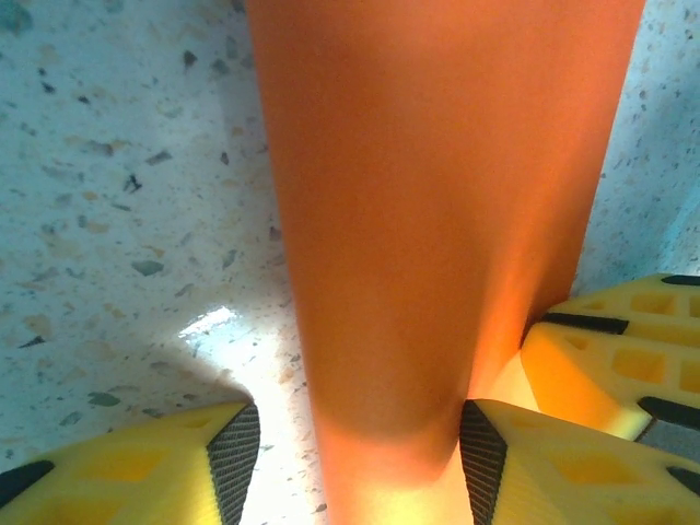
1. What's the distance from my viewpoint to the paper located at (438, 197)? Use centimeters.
~7.7 cm
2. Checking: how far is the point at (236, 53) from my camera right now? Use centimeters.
~5.9 cm
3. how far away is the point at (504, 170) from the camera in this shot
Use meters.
~0.085 m
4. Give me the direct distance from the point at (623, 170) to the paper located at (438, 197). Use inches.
~2.7 in
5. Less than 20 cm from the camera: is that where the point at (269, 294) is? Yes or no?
yes
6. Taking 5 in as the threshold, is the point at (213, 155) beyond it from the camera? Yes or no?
no
